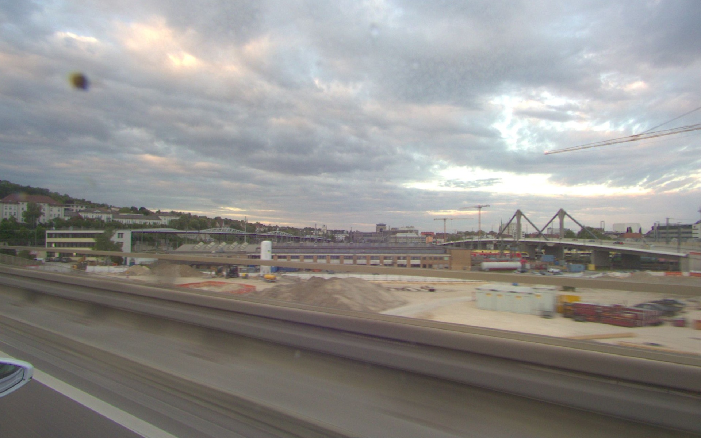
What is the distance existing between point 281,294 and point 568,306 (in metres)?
38.6

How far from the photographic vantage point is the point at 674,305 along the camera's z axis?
163ft

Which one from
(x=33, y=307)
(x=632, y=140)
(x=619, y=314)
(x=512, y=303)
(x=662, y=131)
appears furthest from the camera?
(x=632, y=140)

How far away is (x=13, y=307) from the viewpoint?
240 inches

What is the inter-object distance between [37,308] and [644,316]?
52.9m

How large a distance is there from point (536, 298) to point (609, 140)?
174 feet

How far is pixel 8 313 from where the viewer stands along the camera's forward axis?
564 cm

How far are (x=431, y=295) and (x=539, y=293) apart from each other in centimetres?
2143

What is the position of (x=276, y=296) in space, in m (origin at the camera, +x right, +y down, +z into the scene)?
(-10.76, 9.82, 51.99)

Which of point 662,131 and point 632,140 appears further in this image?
point 632,140

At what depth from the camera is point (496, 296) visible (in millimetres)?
50120

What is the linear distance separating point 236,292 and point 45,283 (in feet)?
200

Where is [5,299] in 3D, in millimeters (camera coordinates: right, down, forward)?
(-6475, 1338, 6712)

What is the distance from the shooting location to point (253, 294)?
54731mm

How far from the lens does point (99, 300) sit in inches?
195

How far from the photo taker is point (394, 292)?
70334 mm

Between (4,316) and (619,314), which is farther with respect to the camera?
(619,314)

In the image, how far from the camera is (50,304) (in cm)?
624

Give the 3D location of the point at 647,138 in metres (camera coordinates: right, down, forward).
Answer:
(60.16, -16.99, 72.73)

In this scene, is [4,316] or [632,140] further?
[632,140]

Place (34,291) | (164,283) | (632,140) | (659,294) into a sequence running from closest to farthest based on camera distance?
(164,283) → (34,291) → (632,140) → (659,294)

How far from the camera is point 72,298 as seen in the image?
19.4ft

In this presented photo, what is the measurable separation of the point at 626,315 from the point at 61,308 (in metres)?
51.5
